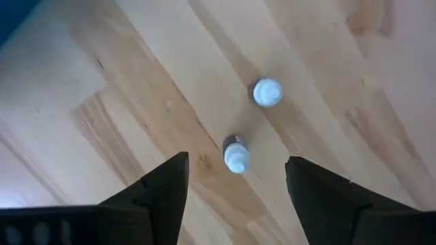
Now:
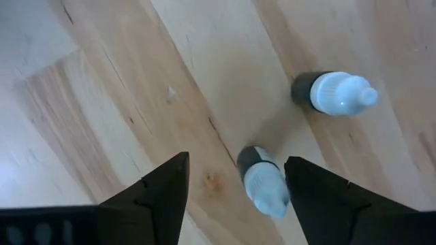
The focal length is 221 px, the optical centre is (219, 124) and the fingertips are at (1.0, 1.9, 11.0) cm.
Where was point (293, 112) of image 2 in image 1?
[252, 107]
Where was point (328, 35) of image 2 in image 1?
[266, 54]
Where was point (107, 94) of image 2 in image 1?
[128, 111]
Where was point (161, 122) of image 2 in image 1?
[165, 125]
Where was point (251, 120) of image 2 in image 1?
[225, 117]
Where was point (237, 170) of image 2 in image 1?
[221, 153]
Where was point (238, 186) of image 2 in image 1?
[224, 165]
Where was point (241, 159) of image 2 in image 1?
[224, 145]
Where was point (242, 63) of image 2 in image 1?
[212, 79]
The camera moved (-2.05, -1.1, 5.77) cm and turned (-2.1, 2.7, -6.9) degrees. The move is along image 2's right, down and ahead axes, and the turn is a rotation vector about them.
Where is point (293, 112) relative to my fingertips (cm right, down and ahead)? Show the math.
Same point in image 1: (252, 107)
Lens distortion: small
With the camera's turn undone = (252, 107) rotated by (2.1, -2.7, 6.9) degrees = (244, 102)
Disparity in x = 244 - 293 = -49 px
Pixels from centre = 244 - 219 = 25 px
Depth = (focal length * move right - pixels from centre * move ahead) / disparity = (221 * (-2.05) - 25 * 5.77) / (-49) = (-453.05 - 144.25) / (-49) = -597.3 / (-49) = 12.2 cm
Right of the camera = (x - centre x) * depth / focal length = (293 - 219) * 12.2 / 221 = 4.1 cm
Down from the camera = (y - centre y) * depth / focal length = (112 - 124) * 12.2 / 221 = -0.7 cm
Offset = (right, down, depth) - fingertips = (4.1, -0.7, 12.2) - (1.0, 1.9, 11.0) = (3.1, -2.6, 1.2) cm
Between the fingers? no
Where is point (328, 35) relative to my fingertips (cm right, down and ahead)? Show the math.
Same point in image 1: (266, 54)
Lens distortion: small
With the camera's turn undone = (266, 54) rotated by (2.1, -2.7, 6.9) degrees = (264, 51)
Disparity in x = 264 - 328 = -64 px
Pixels from centre = 264 - 219 = 45 px
Depth = (focal length * move right - pixels from centre * move ahead) / disparity = (221 * (-2.05) - 45 * 5.77) / (-64) = (-453.05 - 259.65) / (-64) = -712.7 / (-64) = 11.1 cm
Right of the camera = (x - centre x) * depth / focal length = (328 - 219) * 11.1 / 221 = 5.5 cm
Down from the camera = (y - centre y) * depth / focal length = (35 - 124) * 11.1 / 221 = -4.5 cm
Offset = (right, down, depth) - fingertips = (5.5, -4.5, 11.1) - (1.0, 1.9, 11.0) = (4.5, -6.4, 0.1) cm
Between the fingers? no
